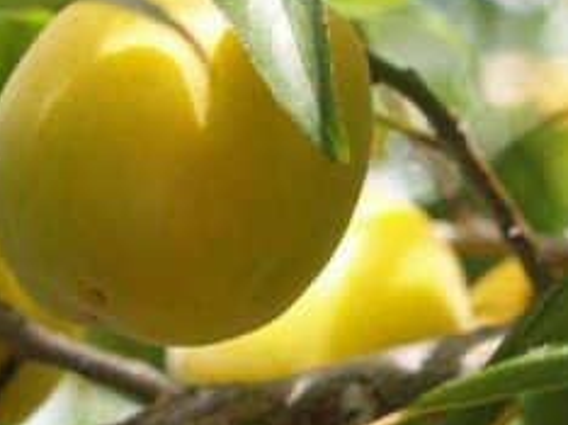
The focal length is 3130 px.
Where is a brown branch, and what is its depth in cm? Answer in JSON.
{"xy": [27, 329], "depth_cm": 46.2}
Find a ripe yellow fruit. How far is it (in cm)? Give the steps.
Pixel: (166, 163)
Opposite edges: (44, 32), (292, 299)
Apparent size = √((292 − 44)² + (299 − 32)²) = 364 px
Actual size ≈ 4.2 cm
Depth = focal length × actual size ÷ apparent size = 3130 × 4.2 ÷ 364 = 36.1 cm
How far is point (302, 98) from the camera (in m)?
0.334
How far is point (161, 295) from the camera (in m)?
0.363
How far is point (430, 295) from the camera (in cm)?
46.8
